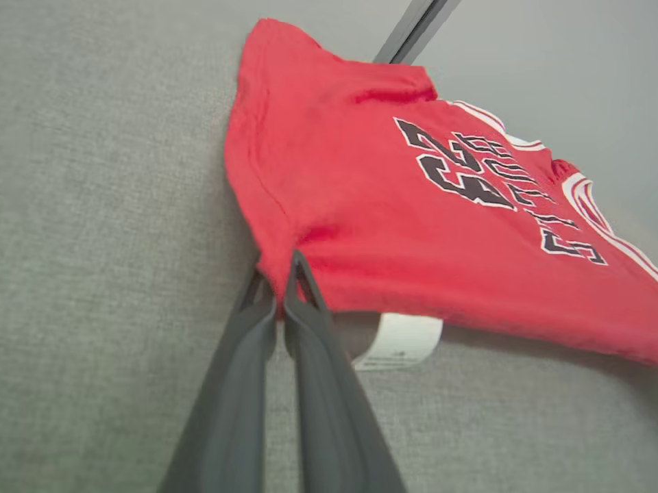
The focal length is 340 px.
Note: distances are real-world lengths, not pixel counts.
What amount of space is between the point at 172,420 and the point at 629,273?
317mm

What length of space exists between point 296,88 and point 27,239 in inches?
7.38

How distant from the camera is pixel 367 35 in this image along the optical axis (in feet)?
1.82

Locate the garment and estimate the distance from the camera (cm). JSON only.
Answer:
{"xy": [399, 205], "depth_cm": 18.8}

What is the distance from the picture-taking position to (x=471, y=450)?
149mm

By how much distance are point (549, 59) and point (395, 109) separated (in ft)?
1.63

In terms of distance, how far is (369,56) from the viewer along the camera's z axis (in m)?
0.58

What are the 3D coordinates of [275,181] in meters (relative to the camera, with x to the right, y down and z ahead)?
(-0.026, -0.032, 0.161)

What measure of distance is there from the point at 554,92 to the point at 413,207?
649mm

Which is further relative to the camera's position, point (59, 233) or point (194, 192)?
point (194, 192)

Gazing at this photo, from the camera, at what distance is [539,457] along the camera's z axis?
6.48 inches

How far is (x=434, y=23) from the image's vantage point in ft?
1.81

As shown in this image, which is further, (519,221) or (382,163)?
(519,221)

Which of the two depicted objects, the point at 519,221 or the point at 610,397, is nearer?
the point at 610,397

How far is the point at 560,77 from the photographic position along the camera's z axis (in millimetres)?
629

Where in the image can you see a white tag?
[399,341]

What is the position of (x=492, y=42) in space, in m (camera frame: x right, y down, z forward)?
(0.272, -0.341, 0.577)

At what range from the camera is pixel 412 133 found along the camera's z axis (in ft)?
0.88

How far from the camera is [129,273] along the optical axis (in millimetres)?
115
